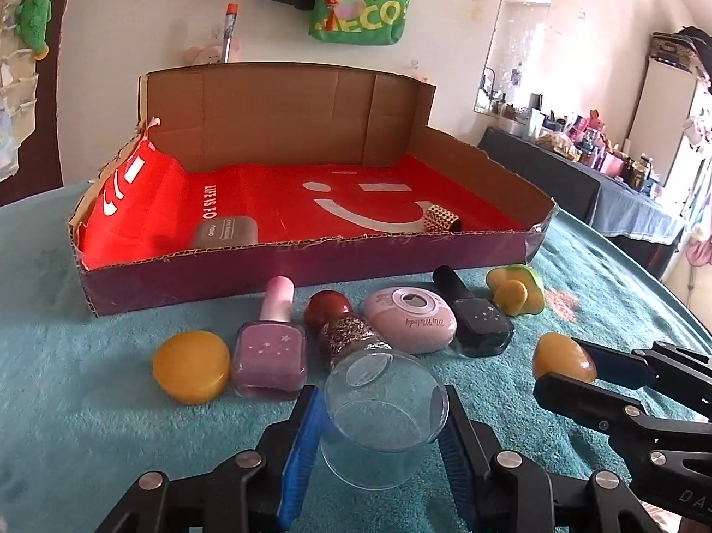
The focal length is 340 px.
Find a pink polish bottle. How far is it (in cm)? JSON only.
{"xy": [270, 359], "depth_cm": 14.3}
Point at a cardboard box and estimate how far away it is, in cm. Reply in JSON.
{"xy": [292, 275], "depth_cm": 19.9}
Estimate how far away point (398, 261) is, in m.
0.23
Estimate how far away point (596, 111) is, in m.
1.41
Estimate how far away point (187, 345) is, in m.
0.14
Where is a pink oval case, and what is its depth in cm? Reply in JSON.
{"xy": [411, 319], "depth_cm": 17.4}
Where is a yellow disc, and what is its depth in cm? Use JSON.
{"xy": [191, 366], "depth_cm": 13.0}
